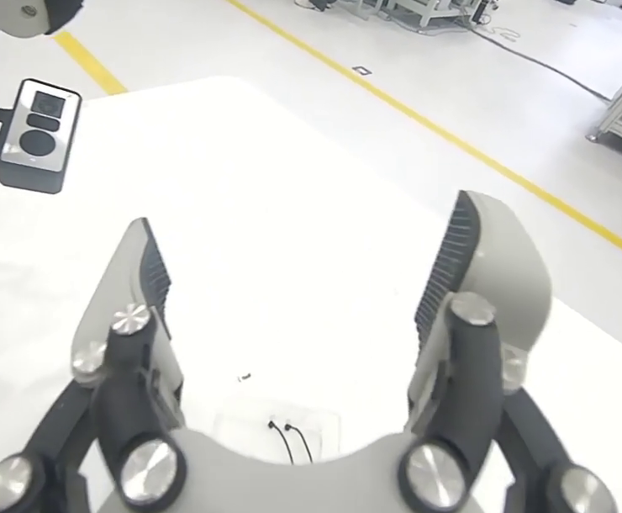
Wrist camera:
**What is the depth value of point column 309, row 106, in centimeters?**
approximately 205.2cm

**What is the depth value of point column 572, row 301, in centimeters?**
approximately 156.7cm

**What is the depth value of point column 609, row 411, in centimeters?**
approximately 43.9cm

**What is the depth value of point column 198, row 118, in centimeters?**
approximately 58.6cm

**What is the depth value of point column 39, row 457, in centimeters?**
approximately 7.6cm

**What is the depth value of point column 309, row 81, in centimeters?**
approximately 225.3cm

